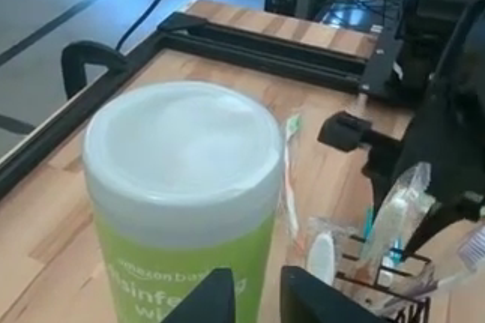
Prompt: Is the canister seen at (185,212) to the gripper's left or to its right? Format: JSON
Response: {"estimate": "left"}

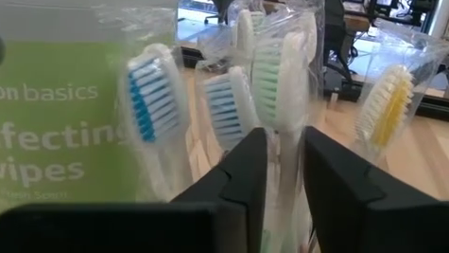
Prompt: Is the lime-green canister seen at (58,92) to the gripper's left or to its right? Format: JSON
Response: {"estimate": "left"}

